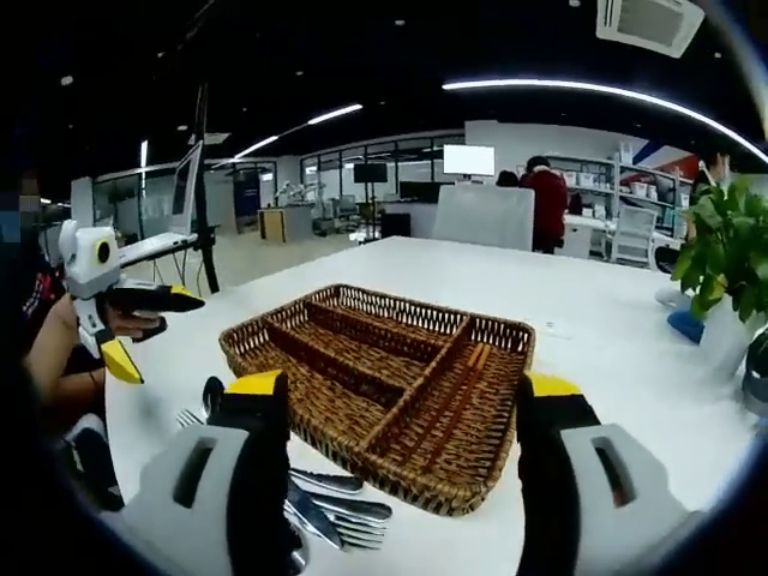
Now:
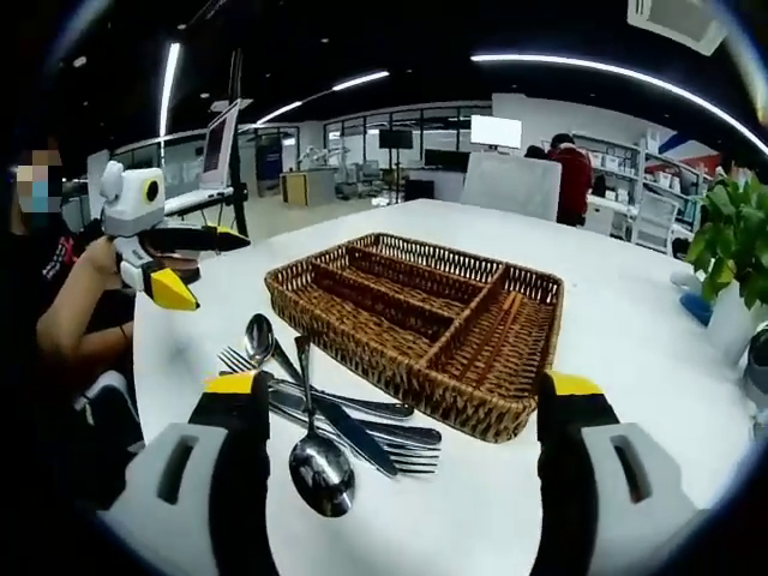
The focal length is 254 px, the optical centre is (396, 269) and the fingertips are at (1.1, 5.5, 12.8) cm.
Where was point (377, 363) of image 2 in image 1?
[321, 438]
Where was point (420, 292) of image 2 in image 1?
[378, 350]
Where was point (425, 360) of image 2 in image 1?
[368, 440]
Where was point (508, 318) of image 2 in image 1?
[472, 376]
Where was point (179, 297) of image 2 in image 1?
[125, 370]
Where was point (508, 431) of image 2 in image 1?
[462, 508]
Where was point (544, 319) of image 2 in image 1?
[514, 373]
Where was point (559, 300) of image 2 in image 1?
[530, 350]
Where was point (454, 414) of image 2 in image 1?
[402, 492]
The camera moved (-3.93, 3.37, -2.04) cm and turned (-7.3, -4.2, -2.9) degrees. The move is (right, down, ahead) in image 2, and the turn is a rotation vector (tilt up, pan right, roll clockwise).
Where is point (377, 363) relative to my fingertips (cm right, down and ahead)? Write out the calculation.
In image 1: (321, 438)
Lens distortion: too large to triangulate
Estimated depth ≈ 21.3 cm
Right of the camera ≈ -1.7 cm
Down from the camera ≈ 8.3 cm
From the fingertips = (right, down, depth) − fingertips = (-1.7, 8.3, 21.3) − (1.1, 5.5, 12.8) = (-2.8, 2.8, 8.5) cm
Would the fingertips close on that exact spot? no
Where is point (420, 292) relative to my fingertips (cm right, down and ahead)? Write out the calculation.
In image 1: (378, 350)
Lens distortion: small
Without the rotation = (378, 350) rotated by (7.3, 4.2, 2.9) degrees = (394, 315)
Shift in x = 394 − 420 = -26 px
Pixels from centre = 394 − 396 = -2 px
Depth = (focal length × move right − pixels from centre × move ahead) ÷ shift = (254 × (-3.93) − (-2) × (-2.04)) ÷ (-26) = (-998.22 − 4.08) ÷ (-26) = -1002.3 ÷ (-26) = 38.5 cm
Right of the camera = (x − centre x) × depth ÷ focal length = (420 − 396) × 38.5 ÷ 254 = 3.6 cm
Down from the camera = (y − centre y) × depth ÷ focal length = (292 − 269) × 38.5 ÷ 254 = 3.5 cm
From the fingertips = (right, down, depth) − fingertips = (3.6, 3.5, 38.5) − (1.1, 5.5, 12.8) = (2.5, -2.0, 25.7) cm
Would the fingertips close on that exact spot? no
